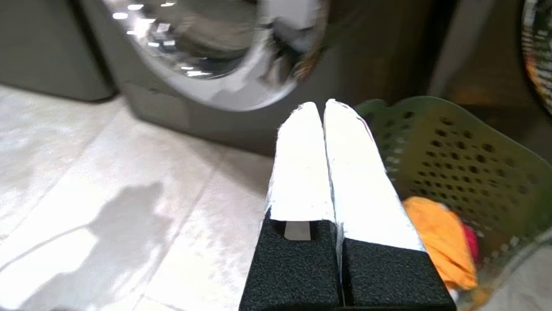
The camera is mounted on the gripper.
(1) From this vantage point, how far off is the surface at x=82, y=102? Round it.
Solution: 113 centimeters.
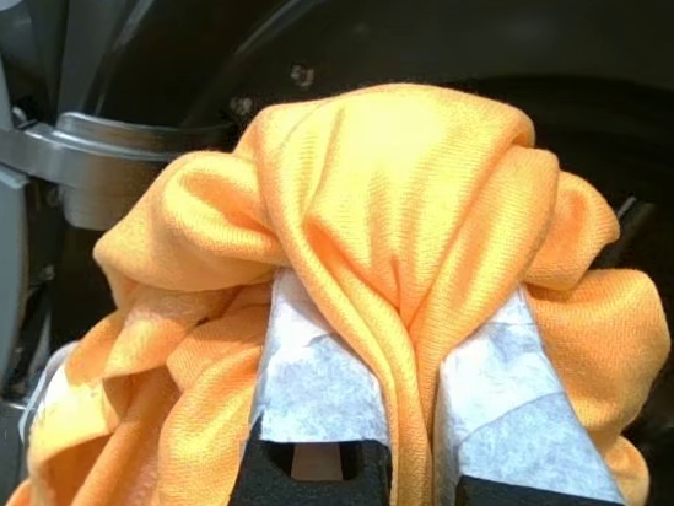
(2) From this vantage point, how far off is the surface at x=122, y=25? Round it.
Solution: 34 centimeters.
